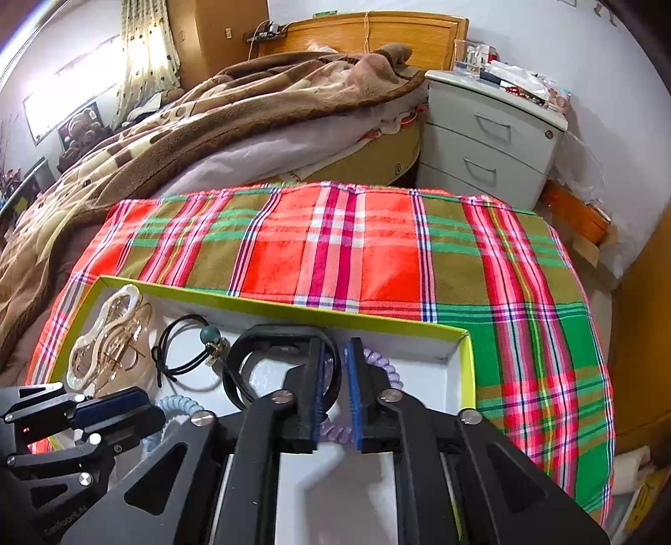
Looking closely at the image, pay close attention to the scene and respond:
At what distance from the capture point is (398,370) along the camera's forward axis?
13.6cm

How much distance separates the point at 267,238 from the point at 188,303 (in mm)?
80

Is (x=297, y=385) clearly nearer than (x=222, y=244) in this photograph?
Yes

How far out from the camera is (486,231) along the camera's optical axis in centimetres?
20.0

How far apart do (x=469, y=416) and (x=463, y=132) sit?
0.740 meters

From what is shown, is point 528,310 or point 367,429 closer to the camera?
point 367,429

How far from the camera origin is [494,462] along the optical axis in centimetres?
5.0

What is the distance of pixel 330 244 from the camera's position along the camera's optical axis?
0.189 metres

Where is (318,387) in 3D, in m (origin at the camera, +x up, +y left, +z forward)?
(-0.037, 0.005, 0.086)

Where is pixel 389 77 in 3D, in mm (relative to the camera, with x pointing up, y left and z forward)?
(568, -155, 541)

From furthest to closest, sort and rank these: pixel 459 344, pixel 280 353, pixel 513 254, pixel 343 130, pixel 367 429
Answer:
1. pixel 343 130
2. pixel 513 254
3. pixel 280 353
4. pixel 459 344
5. pixel 367 429

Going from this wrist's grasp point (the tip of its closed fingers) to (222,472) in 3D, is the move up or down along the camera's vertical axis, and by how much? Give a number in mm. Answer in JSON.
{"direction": "down", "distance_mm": 20}

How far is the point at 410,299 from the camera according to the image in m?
0.166

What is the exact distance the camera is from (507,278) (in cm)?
16.8

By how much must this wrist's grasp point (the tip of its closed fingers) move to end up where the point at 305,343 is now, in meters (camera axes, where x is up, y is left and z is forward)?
(0.004, 0.016, 0.004)

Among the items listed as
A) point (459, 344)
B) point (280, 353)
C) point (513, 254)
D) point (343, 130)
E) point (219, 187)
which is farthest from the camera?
point (343, 130)

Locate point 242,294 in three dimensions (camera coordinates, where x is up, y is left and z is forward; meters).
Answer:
(-0.009, 0.064, 0.174)

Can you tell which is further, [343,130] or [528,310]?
[343,130]

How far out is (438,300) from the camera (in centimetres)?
16.4

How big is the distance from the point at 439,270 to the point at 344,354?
0.307 ft

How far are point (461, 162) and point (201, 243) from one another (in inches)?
28.20

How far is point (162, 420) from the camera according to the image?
10.9 centimetres

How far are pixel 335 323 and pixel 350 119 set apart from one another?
0.522 metres

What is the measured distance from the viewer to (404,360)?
0.138m

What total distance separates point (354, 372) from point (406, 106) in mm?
768

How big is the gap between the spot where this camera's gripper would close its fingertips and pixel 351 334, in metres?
0.013

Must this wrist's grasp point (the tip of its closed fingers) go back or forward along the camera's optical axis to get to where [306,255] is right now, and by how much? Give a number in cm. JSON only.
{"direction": "forward", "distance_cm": 5.5}
